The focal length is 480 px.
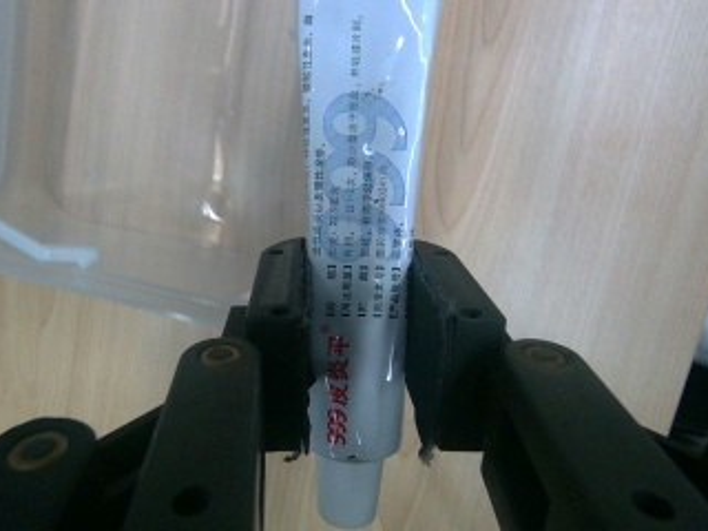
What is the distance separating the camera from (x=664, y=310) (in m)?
0.24

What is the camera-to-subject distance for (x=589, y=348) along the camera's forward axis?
251mm

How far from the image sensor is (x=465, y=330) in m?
0.08

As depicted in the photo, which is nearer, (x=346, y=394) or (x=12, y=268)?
(x=346, y=394)

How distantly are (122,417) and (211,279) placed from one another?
0.11m

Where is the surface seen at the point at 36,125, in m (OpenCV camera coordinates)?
(-0.184, -0.082, 0.261)

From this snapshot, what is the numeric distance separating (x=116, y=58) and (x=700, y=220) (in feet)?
1.00

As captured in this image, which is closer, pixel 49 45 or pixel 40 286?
pixel 49 45

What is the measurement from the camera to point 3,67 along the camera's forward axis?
0.841 feet

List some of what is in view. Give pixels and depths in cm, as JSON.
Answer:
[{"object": "wooden table", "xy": [569, 167], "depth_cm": 23.8}]

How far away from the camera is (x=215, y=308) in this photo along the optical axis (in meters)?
0.27

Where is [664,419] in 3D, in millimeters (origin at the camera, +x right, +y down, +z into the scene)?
(154, 77, 253)

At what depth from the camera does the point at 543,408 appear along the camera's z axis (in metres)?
0.06

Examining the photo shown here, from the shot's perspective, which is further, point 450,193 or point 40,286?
point 40,286

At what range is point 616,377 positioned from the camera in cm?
25.2

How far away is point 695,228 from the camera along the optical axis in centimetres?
23.7
